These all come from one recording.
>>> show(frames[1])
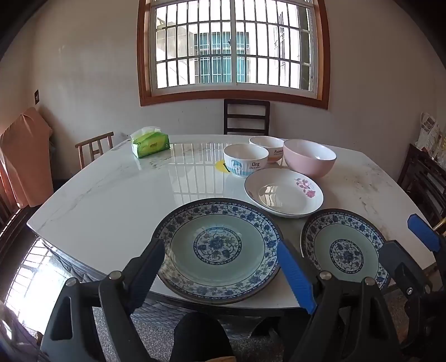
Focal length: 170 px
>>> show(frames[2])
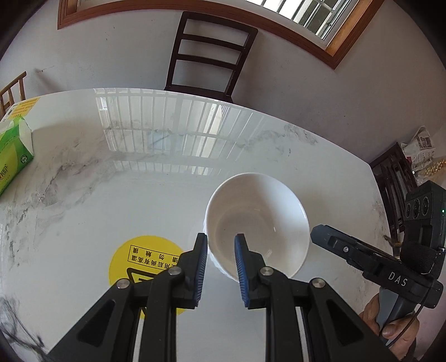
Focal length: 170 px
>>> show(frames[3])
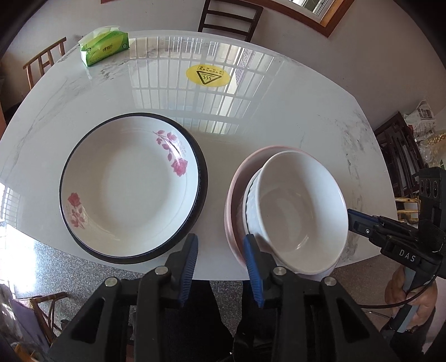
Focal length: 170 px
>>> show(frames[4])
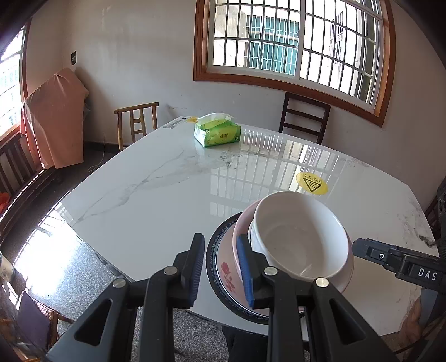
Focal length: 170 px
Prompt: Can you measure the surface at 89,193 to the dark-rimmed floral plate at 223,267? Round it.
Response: around 38 cm

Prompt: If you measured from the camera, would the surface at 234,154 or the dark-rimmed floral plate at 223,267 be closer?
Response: the dark-rimmed floral plate at 223,267

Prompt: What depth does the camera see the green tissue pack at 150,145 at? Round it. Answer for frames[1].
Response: around 64 cm

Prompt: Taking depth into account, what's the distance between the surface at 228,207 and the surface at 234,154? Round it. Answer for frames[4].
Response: around 21 cm

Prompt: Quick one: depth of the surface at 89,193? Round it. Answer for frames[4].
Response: around 35 cm

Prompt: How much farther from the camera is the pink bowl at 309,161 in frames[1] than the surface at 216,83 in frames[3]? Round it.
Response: 8 cm

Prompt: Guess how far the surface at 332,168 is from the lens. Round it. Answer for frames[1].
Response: around 55 cm

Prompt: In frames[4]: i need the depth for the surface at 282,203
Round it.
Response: around 19 cm

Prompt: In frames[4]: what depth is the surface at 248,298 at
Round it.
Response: around 7 cm

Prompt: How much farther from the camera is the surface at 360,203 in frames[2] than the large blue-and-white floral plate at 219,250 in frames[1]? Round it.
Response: 7 cm

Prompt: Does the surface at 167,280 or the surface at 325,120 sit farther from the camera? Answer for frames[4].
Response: the surface at 325,120

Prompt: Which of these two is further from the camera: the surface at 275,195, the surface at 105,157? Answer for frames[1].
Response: the surface at 105,157

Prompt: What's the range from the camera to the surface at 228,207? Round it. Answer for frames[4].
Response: around 34 cm

